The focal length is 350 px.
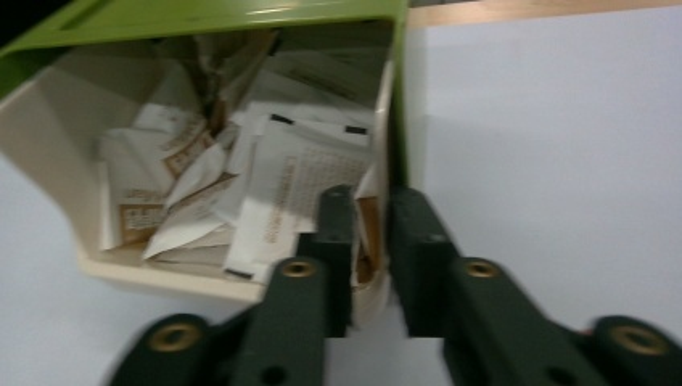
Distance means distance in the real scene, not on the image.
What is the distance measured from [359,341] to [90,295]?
167 mm

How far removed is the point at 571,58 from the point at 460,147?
0.123 m

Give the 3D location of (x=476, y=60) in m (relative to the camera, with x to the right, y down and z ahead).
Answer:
(0.109, -0.106, 0.278)

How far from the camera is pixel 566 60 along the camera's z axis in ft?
0.847

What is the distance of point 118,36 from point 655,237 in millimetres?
240

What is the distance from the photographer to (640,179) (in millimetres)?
186

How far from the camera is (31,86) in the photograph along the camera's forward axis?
12.4cm

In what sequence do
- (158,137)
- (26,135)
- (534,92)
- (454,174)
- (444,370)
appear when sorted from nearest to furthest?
(26,135) → (444,370) → (158,137) → (454,174) → (534,92)

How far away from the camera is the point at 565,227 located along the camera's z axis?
178 millimetres

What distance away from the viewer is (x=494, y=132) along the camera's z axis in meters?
0.227

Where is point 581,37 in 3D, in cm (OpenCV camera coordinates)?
(18.8, -12.1, 27.1)

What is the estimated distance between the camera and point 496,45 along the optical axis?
0.936 feet

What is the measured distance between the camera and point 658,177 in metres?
0.185

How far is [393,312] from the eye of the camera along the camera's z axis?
0.549 feet

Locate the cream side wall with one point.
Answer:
[385,121]

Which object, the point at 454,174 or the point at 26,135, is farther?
the point at 454,174

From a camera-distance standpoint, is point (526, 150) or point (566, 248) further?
point (526, 150)

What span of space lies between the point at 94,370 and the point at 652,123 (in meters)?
0.343
